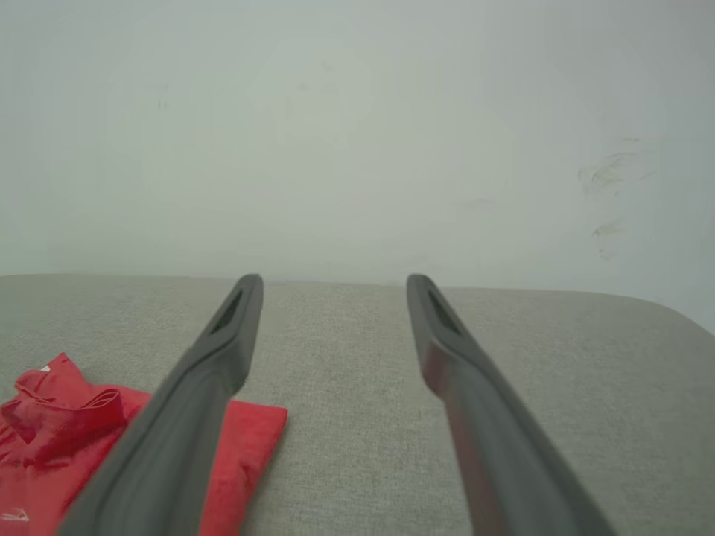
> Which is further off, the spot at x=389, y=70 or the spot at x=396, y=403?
Seen from the camera, of the spot at x=389, y=70 and the spot at x=396, y=403 the further one is the spot at x=389, y=70.
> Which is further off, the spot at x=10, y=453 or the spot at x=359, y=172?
Seen from the camera, of the spot at x=10, y=453 and the spot at x=359, y=172 the further one is the spot at x=359, y=172.
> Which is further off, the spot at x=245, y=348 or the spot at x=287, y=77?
Seen from the camera, of the spot at x=245, y=348 and the spot at x=287, y=77 the further one is the spot at x=287, y=77.
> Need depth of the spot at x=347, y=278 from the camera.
The distance between the lens and the spot at x=347, y=278 is 704 mm.
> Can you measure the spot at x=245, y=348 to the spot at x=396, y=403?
The direct distance between the spot at x=245, y=348 and the spot at x=396, y=403 works out to 229 mm.
